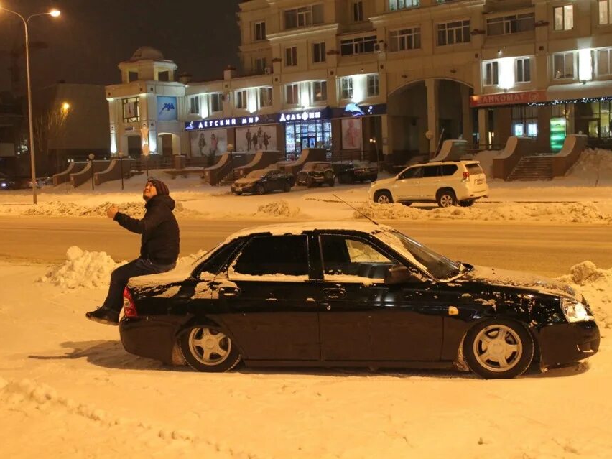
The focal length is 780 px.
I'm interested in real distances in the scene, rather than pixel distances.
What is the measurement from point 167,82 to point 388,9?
81.5 ft

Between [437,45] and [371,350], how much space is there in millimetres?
52600

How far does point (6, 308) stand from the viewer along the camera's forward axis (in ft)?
35.5

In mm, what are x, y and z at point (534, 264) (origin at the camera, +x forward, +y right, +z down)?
(13940, 4075, 627)

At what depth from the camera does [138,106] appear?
74.6 m

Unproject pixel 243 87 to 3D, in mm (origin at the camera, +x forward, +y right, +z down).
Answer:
(69813, -5568, -12679)

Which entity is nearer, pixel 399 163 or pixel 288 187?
pixel 288 187

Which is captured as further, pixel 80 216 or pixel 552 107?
pixel 552 107

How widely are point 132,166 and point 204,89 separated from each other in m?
11.2

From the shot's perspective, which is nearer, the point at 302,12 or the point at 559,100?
the point at 559,100

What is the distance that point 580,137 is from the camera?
45.2 m

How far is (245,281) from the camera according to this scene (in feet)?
23.4

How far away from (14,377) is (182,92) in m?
70.1

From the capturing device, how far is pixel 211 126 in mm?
72400

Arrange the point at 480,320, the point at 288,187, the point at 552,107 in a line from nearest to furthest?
the point at 480,320 < the point at 288,187 < the point at 552,107

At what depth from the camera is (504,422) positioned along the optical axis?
521cm

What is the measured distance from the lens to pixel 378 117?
202ft

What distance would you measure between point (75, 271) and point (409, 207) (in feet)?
51.3

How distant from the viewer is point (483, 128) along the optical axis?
54653 millimetres

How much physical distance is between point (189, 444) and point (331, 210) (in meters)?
24.4

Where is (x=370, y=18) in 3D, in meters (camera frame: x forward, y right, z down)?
(58.84, 4.84, -15.92)

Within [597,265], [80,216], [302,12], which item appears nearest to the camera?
[597,265]

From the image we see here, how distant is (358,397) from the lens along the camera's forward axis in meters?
5.92
